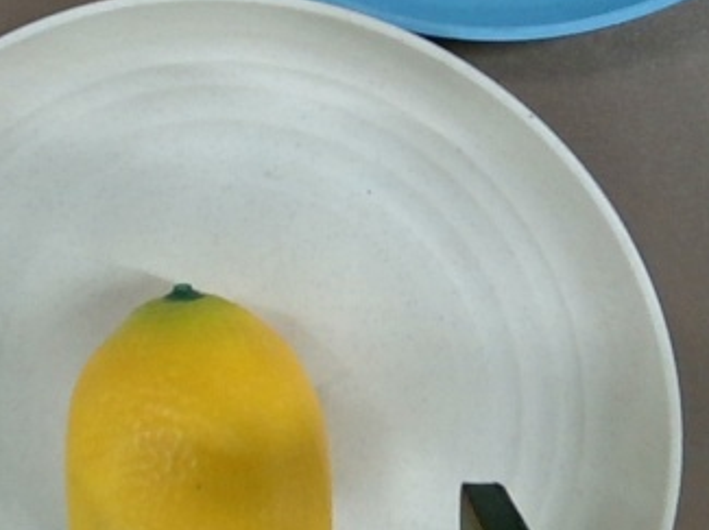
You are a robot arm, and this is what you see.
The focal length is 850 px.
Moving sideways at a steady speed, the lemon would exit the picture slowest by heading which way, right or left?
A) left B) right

B) right

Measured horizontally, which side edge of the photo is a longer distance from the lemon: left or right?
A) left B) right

B) right

